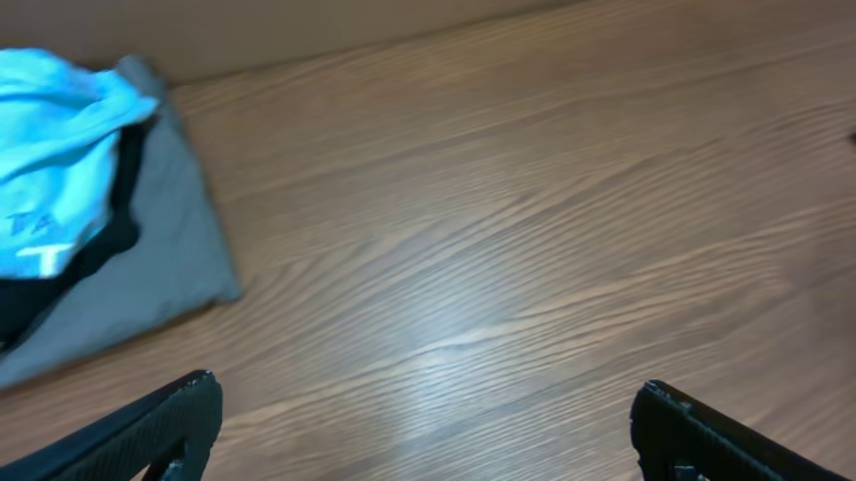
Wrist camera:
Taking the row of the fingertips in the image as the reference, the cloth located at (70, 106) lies above it.
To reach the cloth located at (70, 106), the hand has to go left.
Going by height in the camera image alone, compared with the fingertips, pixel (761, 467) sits lower.
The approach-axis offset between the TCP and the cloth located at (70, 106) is 0.28 metres.
